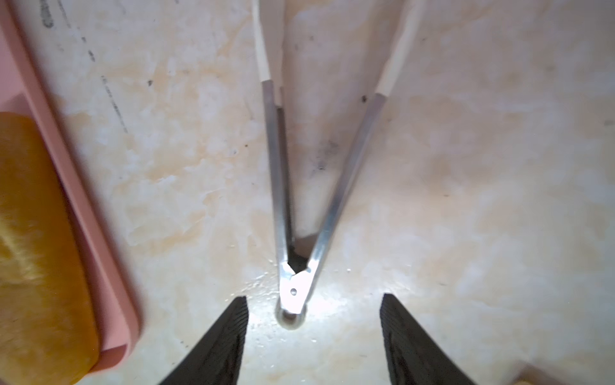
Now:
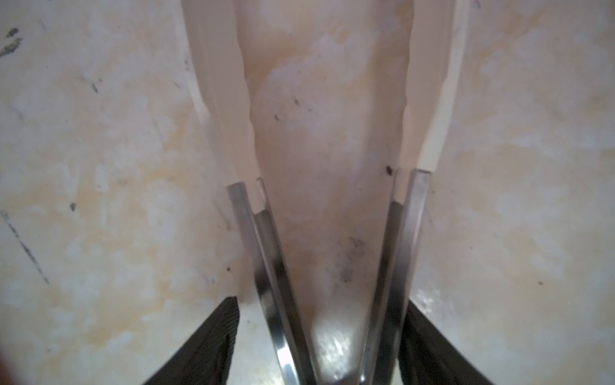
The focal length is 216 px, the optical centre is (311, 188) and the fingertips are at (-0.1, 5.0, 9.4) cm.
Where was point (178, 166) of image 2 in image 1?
[225, 68]
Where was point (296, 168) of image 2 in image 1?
[303, 85]
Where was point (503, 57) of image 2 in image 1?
[457, 33]
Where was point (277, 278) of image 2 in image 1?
[282, 156]
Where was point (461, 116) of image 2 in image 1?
[419, 69]
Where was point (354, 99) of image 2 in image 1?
[351, 44]
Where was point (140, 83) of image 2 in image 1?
[208, 3]
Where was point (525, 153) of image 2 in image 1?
[456, 105]
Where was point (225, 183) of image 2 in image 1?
[261, 79]
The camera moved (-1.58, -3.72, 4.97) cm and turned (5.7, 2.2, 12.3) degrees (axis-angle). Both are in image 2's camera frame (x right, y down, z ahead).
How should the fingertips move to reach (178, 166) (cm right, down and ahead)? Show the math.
Same point in image 1: (225, 68)
Lens distortion: small, but non-square pixels can throw off triangulation
Depth by eye ≈ 10.1 cm
Right of the camera = (x - centre x) * depth / focal length = (178 - 311) * 10.1 / 216 = -6.2 cm
Down from the camera = (y - centre y) * depth / focal length = (166 - 188) * 10.1 / 216 = -1.0 cm
From the fingertips = (right, down, depth) - fingertips = (-6.2, -1.0, 10.1) - (-0.1, 5.0, 9.4) = (-6.1, -6.0, 0.7) cm
Would closing now pinch that exact spot? no
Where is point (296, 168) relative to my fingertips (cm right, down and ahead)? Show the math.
Same point in image 1: (303, 85)
Lens distortion: small, but non-square pixels can throw off triangulation
Depth by eye ≈ 9.6 cm
Right of the camera = (x - centre x) * depth / focal length = (296 - 311) * 9.6 / 216 = -0.7 cm
Down from the camera = (y - centre y) * depth / focal length = (168 - 188) * 9.6 / 216 = -0.9 cm
From the fingertips = (right, down, depth) - fingertips = (-0.7, -0.9, 9.6) - (-0.1, 5.0, 9.4) = (-0.6, -5.9, 0.2) cm
Would closing now pinch that exact spot? no
